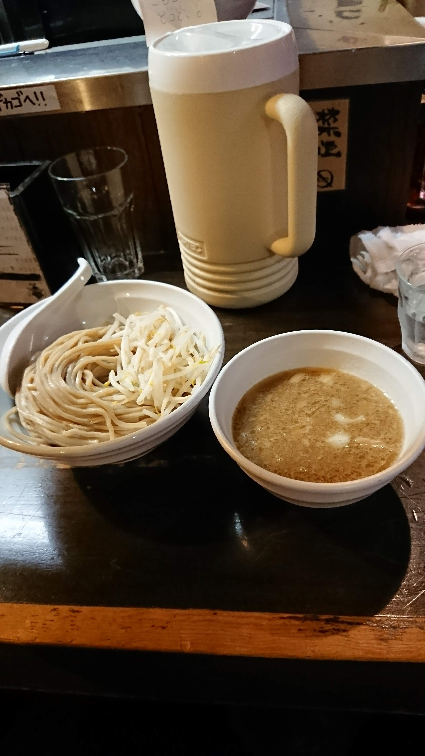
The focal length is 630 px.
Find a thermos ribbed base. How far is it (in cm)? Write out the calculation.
Location: (239, 280)
Edges: (186, 280), (295, 279)
Apparent size = sqrt((295 - 186)**2 + (280 - 279)**2) = 109 px
True size ~ 12.2 cm
Depth = focal length * true size / apparent size = 630 * 12.2 / 109 = 70.5 cm
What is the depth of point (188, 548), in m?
0.501
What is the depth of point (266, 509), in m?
0.517
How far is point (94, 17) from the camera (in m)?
0.784
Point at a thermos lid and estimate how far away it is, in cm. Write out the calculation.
Location: (222, 56)
Edges: (148, 66), (295, 45)
Apparent size = sqrt((295 - 148)**2 + (66 - 45)**2) = 148 px
True size ~ 13.1 cm
Depth = focal length * true size / apparent size = 630 * 13.1 / 148 = 55.8 cm
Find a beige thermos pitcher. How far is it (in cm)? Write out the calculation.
Location: (237, 156)
Edges: (221, 22), (252, 305)
Apparent size = sqrt((252 - 221)**2 + (305 - 22)**2) = 285 px
True size ~ 26.9 cm
Depth = focal length * true size / apparent size = 630 * 26.9 / 285 = 59.5 cm
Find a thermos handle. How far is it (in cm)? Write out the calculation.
Location: (297, 172)
Edges: (296, 95), (300, 254)
Apparent size = sqrt((300 - 296)**2 + (254 - 95)**2) = 159 px
True size ~ 14.5 cm
Depth = focal length * true size / apparent size = 630 * 14.5 / 159 = 57.5 cm
